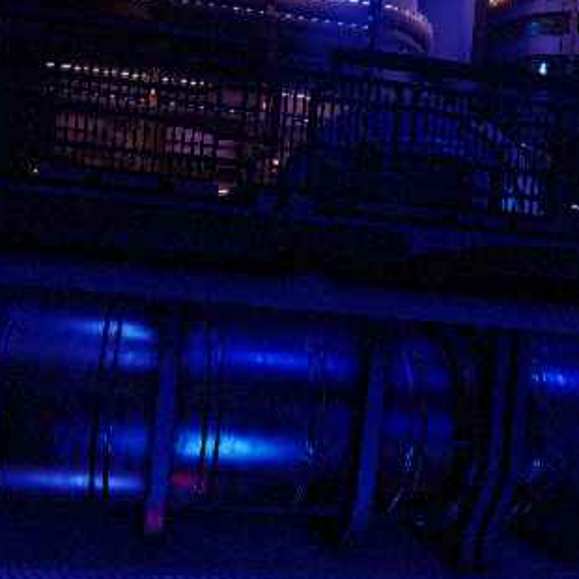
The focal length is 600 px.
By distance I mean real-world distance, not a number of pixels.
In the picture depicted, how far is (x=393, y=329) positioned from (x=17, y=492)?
10.0ft

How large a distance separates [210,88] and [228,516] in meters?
3.66

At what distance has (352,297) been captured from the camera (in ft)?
14.0

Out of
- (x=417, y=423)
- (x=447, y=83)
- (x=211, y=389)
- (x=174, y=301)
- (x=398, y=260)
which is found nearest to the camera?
(x=398, y=260)

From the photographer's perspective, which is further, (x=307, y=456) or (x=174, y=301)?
(x=307, y=456)

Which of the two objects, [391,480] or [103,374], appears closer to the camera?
[103,374]

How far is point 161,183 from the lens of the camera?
8289 mm

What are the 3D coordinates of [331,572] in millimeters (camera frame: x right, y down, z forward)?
(288, 2110, 4506)

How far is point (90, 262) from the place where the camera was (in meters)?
3.85

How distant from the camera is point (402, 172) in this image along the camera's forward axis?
15427mm

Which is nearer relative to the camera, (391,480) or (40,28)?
(391,480)

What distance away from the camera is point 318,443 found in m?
4.54

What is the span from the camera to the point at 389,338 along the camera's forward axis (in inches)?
175

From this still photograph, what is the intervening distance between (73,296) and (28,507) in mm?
1897

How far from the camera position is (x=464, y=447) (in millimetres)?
4757

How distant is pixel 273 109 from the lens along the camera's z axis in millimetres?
4311

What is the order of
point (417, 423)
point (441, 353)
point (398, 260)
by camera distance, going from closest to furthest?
point (398, 260) < point (417, 423) < point (441, 353)

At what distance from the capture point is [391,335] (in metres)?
4.45

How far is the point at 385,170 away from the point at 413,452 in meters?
11.7

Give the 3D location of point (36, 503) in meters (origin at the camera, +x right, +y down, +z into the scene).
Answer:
(-2.25, 1.90, 5.04)

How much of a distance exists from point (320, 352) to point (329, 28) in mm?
26797

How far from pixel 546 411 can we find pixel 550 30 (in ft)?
155

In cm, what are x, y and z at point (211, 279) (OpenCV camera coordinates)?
(-55, -7, 404)
